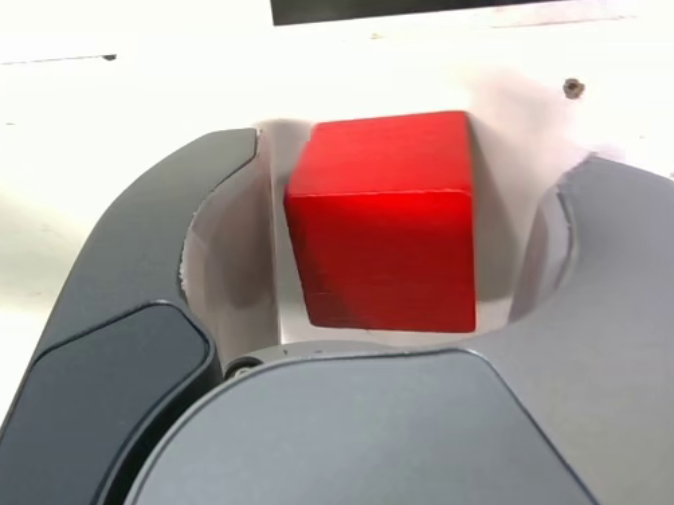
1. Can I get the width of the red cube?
Looks like 0.039 m.
